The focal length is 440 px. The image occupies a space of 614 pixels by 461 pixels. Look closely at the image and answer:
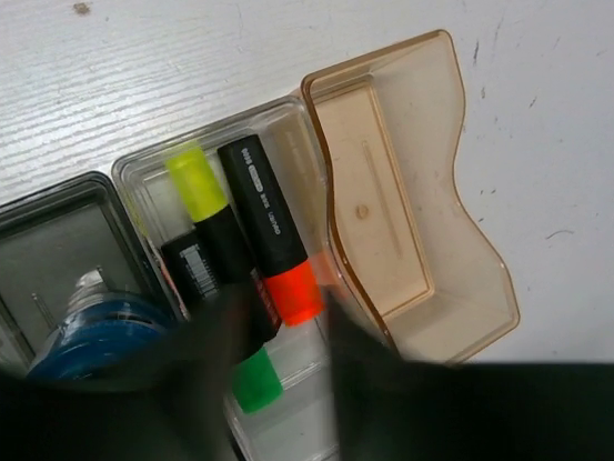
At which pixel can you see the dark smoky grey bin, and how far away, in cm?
(38,252), 20.3 cm

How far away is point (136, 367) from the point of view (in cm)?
7.6

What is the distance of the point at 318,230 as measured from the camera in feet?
0.845

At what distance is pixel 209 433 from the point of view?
10.6 centimetres

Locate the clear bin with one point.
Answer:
(260,113)

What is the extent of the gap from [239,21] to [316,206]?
0.107m

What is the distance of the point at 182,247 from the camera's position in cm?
21.5

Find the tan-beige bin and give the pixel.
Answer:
[470,274]

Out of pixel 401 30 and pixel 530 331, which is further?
pixel 530 331

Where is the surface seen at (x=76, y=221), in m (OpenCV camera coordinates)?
(-0.112, -0.004, 0.208)

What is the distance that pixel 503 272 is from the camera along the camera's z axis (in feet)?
1.028

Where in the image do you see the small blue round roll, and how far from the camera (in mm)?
[104,346], 153 mm

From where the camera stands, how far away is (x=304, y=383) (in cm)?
26.6

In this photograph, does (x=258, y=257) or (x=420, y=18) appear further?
(x=420, y=18)

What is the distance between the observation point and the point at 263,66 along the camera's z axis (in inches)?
9.29

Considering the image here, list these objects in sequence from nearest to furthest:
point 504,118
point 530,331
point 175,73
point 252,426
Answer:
1. point 175,73
2. point 252,426
3. point 504,118
4. point 530,331

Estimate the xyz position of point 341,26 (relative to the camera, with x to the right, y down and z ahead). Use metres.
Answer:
(0.020, -0.116, 0.251)

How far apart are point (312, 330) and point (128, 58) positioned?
0.178 meters

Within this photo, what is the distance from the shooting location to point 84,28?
20.2cm

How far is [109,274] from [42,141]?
70 mm

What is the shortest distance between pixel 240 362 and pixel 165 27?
0.175 m
